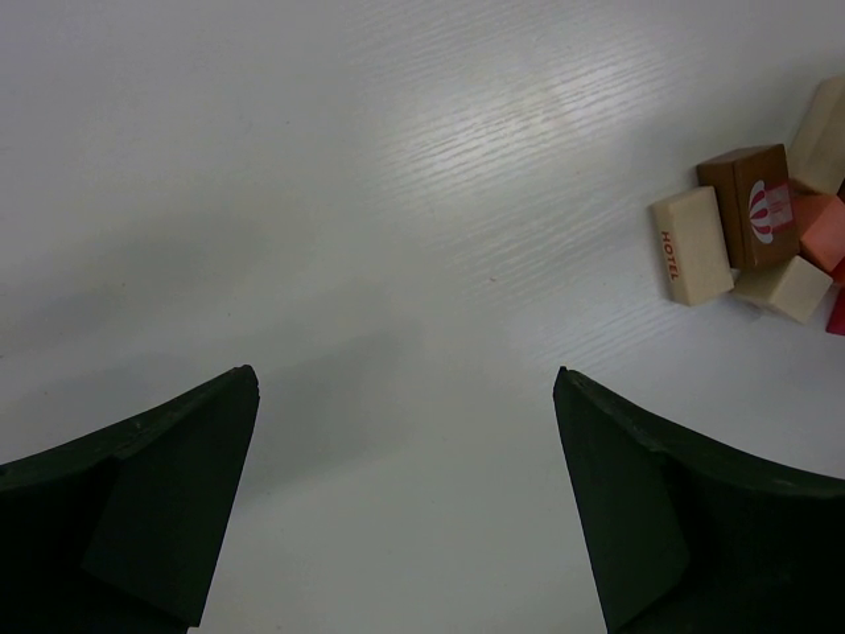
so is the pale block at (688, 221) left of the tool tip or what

no

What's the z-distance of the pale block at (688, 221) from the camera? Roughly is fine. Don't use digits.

twenty-seven centimetres

